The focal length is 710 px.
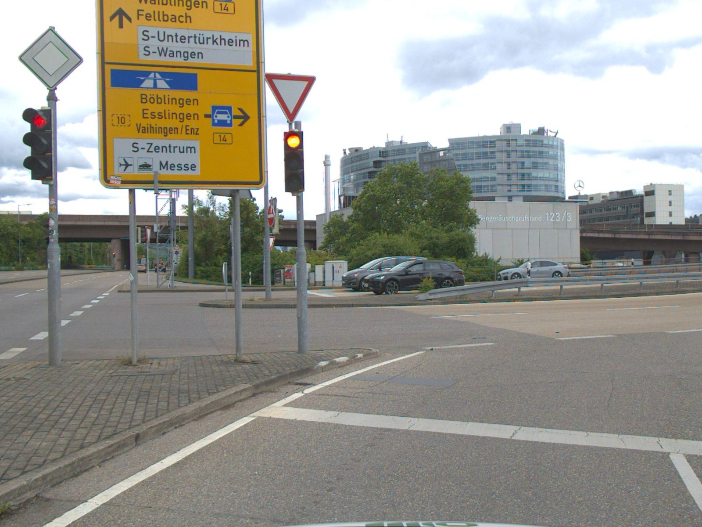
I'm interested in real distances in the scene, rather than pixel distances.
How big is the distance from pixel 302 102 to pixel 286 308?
41.3ft

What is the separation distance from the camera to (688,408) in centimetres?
723

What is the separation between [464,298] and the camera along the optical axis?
25.5 m

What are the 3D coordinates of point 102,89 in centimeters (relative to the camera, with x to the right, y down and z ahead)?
(-340, -227, 987)

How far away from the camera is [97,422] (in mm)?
6142

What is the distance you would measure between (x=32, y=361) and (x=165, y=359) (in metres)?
2.41

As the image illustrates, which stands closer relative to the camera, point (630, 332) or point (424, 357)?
point (424, 357)

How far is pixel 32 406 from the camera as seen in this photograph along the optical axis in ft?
21.9

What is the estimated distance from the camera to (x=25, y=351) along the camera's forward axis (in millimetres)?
12672

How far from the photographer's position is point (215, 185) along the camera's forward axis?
33.3 ft

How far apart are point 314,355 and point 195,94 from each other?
4048mm

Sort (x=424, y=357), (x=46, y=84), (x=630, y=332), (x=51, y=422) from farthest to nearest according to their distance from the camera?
(x=630, y=332) > (x=424, y=357) > (x=46, y=84) > (x=51, y=422)

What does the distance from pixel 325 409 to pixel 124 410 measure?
76.6 inches

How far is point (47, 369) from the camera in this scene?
31.2 ft

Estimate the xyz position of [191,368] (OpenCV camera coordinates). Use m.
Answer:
(-2.15, 1.35, 9.67)

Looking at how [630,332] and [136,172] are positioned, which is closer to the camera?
[136,172]

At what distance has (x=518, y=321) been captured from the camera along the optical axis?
1761 cm

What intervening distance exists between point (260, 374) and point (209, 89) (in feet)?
13.2

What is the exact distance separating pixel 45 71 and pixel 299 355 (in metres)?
5.20

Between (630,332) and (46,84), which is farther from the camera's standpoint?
(630,332)

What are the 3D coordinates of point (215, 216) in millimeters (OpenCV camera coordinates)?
(-12277, -4032, 64886)

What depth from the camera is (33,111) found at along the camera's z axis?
9.38m

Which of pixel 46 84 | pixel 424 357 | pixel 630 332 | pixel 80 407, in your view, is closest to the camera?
pixel 80 407
